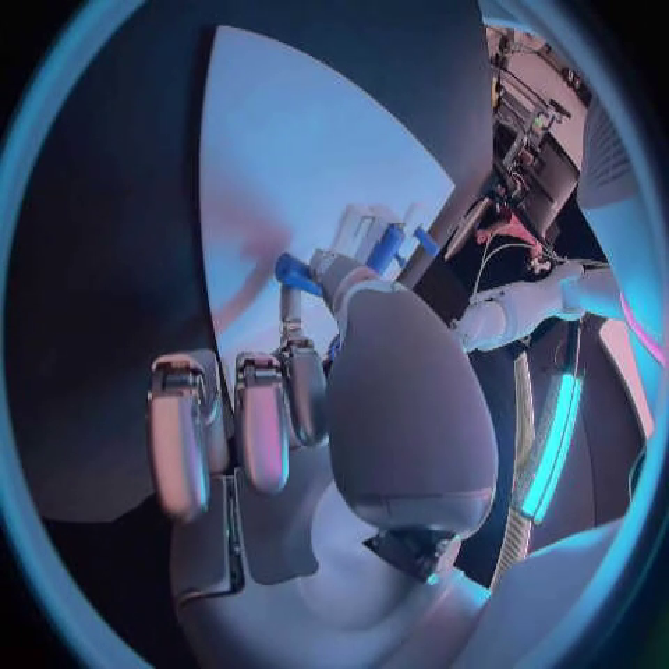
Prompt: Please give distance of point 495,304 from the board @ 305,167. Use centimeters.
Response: 44.5

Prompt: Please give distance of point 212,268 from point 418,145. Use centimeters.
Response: 19.1

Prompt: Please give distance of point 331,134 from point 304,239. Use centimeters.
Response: 6.1

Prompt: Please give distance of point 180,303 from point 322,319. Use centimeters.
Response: 18.9

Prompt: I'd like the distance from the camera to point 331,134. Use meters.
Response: 0.082

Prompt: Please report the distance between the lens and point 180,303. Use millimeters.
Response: 89

